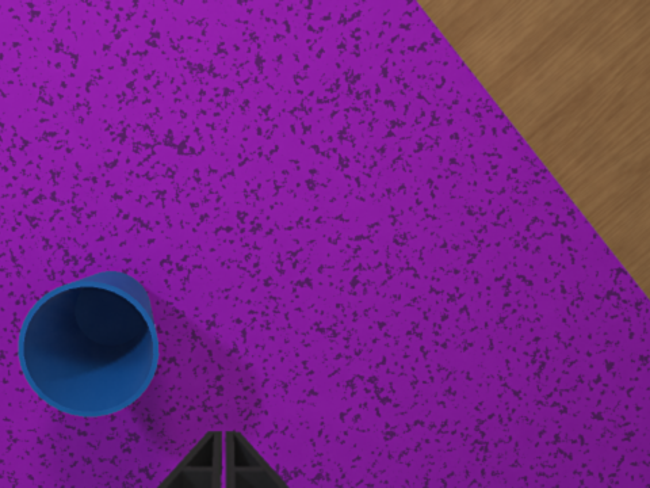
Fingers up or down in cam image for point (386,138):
up
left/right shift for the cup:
9 cm to the left
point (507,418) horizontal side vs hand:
right
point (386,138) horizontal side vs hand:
right
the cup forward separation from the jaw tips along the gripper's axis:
30 cm
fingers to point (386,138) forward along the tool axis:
31 cm
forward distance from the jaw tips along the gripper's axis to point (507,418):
31 cm
